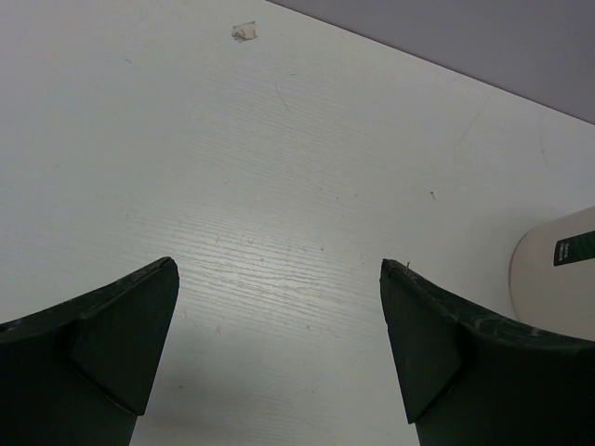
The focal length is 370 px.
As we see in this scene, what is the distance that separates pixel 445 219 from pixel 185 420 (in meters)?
0.312

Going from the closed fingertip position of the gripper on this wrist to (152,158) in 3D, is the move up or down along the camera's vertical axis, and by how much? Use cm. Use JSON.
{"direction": "up", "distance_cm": 7.9}

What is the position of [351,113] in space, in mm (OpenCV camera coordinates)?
(66, -121, 393)

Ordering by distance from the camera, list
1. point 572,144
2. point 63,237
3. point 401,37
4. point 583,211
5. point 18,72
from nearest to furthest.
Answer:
point 63,237 < point 18,72 < point 583,211 < point 401,37 < point 572,144

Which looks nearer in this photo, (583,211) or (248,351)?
(248,351)

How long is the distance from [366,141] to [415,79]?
0.109 m

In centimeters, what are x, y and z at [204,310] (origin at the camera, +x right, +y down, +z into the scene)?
(-7.4, 7.2, 31.2)

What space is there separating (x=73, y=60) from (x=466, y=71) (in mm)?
428

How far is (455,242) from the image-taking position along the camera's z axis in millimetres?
382

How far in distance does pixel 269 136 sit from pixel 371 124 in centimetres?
11.5

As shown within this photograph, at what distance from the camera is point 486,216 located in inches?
15.71

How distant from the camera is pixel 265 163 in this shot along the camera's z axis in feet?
1.171

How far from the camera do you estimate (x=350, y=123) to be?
1.279ft

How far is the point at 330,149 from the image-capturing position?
1.236 ft

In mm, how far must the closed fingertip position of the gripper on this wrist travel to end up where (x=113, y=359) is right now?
70

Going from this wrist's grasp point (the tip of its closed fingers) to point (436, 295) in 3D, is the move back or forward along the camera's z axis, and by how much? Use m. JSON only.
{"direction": "back", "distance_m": 0.048}

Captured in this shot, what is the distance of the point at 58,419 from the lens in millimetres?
76

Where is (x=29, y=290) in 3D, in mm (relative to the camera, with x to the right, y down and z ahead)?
(-208, 51, 287)

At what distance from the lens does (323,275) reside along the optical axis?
0.342m

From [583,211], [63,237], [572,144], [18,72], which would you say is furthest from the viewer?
[572,144]

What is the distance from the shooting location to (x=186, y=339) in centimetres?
30.3

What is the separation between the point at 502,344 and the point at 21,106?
39.8 cm

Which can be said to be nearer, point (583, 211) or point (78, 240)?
point (78, 240)

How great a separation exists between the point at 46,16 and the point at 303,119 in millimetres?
265

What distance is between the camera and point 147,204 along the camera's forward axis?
1.060ft

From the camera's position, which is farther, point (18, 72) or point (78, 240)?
point (18, 72)

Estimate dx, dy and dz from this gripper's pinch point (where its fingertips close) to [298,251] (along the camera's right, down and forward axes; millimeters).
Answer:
(13, 7, 193)
